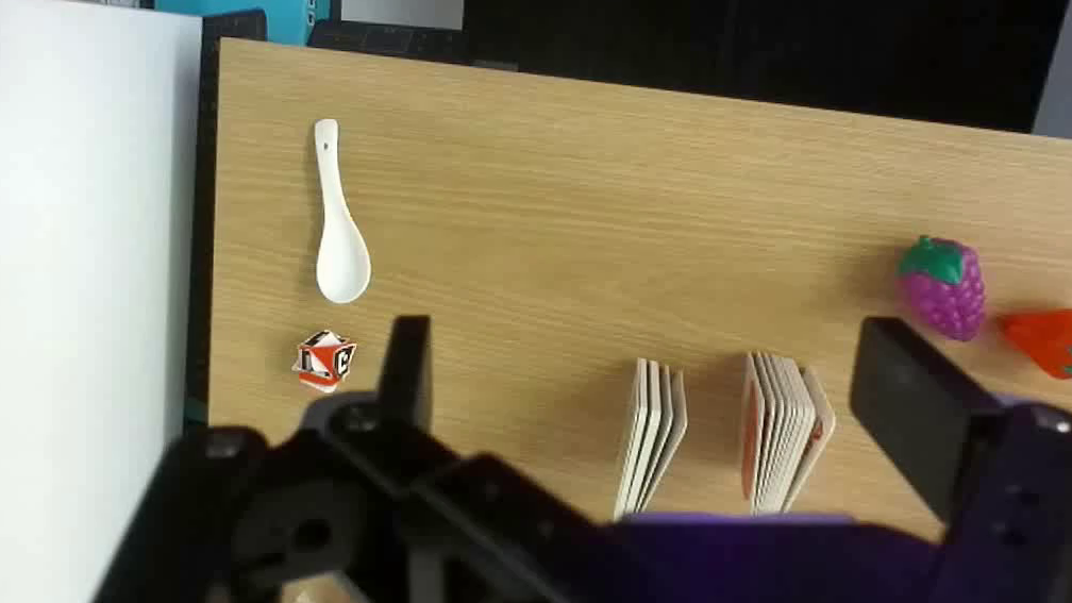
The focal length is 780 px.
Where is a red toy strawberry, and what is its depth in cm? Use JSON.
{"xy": [1048, 340], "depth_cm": 49.9}
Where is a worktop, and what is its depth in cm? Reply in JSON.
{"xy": [567, 184], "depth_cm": 57.1}
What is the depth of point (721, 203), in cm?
55.2
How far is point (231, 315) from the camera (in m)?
0.656
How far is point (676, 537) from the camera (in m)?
0.092
